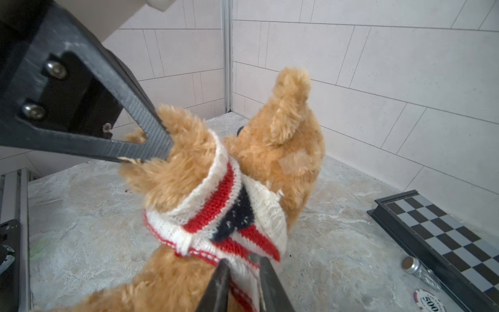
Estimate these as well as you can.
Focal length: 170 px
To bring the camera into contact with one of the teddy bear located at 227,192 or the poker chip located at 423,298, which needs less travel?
the teddy bear
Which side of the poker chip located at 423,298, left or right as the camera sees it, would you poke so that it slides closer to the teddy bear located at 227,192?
right
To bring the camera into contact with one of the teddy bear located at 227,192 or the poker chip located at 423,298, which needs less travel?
the teddy bear
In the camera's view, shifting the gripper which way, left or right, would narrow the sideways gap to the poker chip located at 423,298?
right
